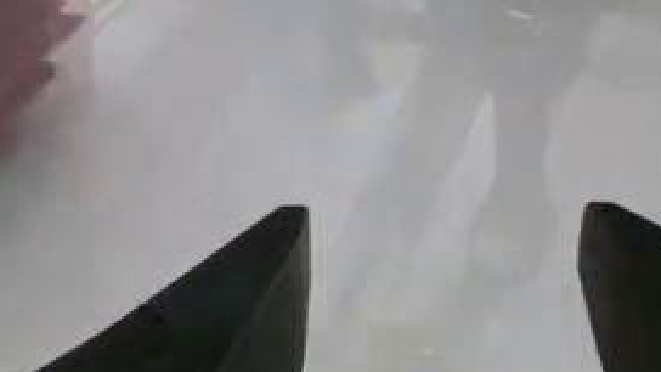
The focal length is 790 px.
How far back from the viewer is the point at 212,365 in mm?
67

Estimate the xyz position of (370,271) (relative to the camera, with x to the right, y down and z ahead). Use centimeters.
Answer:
(1.7, 3.5, 33.1)

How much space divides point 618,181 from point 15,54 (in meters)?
0.286

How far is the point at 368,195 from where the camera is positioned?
366 mm

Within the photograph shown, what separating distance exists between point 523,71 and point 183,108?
7.68 inches

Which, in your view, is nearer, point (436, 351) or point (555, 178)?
point (436, 351)

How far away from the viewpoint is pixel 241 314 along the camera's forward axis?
7.5cm

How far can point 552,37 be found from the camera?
0.484 meters

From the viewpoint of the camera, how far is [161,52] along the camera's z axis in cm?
45.8

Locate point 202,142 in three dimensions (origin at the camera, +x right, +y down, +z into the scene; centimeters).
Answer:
(-6.3, -2.2, 39.3)

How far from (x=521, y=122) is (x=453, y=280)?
123 millimetres

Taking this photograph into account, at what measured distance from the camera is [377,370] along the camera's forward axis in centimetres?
29.3

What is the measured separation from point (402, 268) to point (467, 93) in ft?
0.460

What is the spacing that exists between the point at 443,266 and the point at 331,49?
18.2 cm

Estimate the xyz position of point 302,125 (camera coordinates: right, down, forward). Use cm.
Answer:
(-1.4, -3.2, 40.6)

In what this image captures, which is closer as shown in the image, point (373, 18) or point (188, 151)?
point (188, 151)

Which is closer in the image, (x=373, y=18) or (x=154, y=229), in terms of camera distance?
(x=154, y=229)

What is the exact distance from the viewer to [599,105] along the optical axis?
0.427m

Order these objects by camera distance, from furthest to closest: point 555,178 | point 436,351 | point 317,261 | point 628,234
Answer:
point 555,178
point 317,261
point 436,351
point 628,234

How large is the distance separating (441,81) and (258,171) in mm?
128

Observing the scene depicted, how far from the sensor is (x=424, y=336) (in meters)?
0.305

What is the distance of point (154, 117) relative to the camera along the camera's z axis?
0.409 m

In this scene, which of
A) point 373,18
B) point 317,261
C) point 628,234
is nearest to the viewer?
point 628,234
